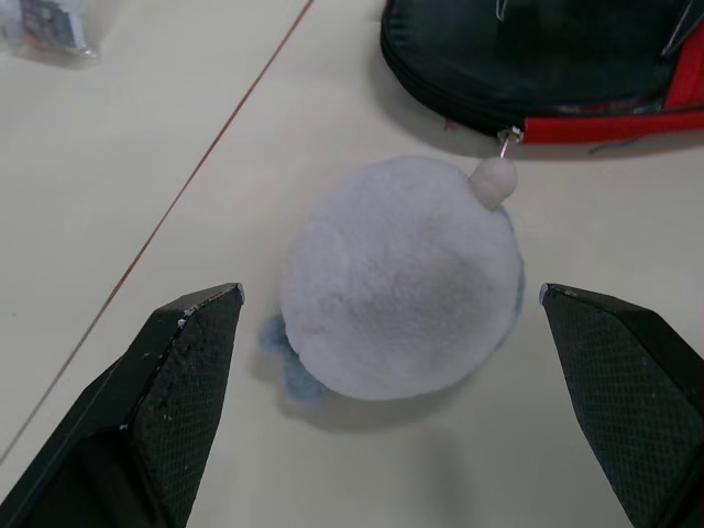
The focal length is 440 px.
[request] How far does the grey round pouch at column 402, row 274 lie from the point of view of this shot?
[A] 0.462 m [B] 0.125 m [C] 0.065 m [D] 0.240 m
[reply] B
[request] How far does the spot at column 362, row 319 lie from the point of view of this shot?
[A] 0.251 m [B] 0.486 m [C] 0.130 m [D] 0.067 m
[reply] C
[request] How far does the spot at column 322, row 366 lie from the point of view of this shot?
[A] 0.097 m [B] 0.137 m [C] 0.068 m
[reply] B
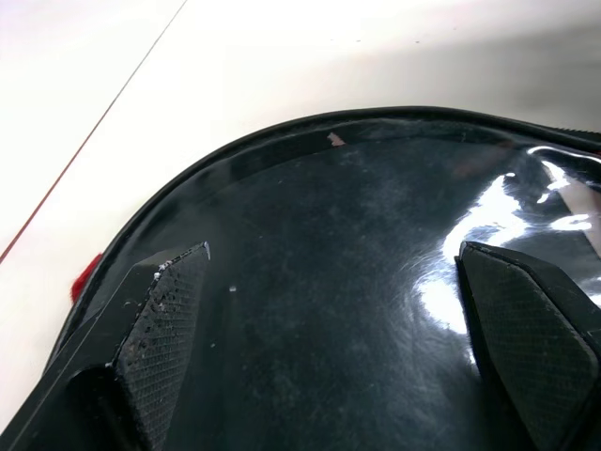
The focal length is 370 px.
[request] How far does the table tennis paddle at column 375, row 309 lie from the point of view of this shot?
[A] 0.052 m [B] 0.389 m [C] 0.199 m [D] 0.101 m
[reply] D
[request] How far does the spot at column 323, row 156 lie from the point of view of this shot?
[A] 0.138 m [B] 0.226 m [C] 0.084 m
[reply] A
[request] How far does the spot at column 335, row 320 lie from the point of view of this shot?
[A] 0.416 m [B] 0.161 m [C] 0.101 m [D] 0.259 m
[reply] C
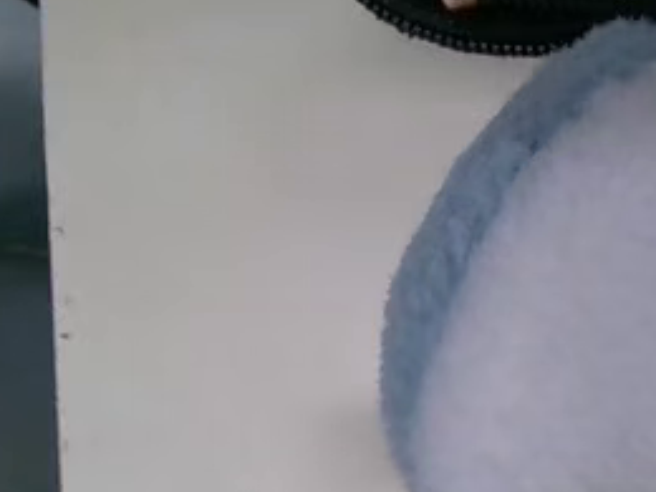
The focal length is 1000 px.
[request] How far does the grey-blue plush toy at column 652, row 357 lie from the point of view of this shot?
[A] 0.053 m [B] 0.104 m
[reply] A
[request] How far does the spot at column 611, row 210 lie from the point of view of this shot?
[A] 0.055 m [B] 0.219 m [C] 0.028 m [D] 0.110 m
[reply] A
[request] How far does the spot at column 596, row 66 lie from the point of view of this shot?
[A] 0.179 m [B] 0.108 m [C] 0.066 m [D] 0.295 m
[reply] C
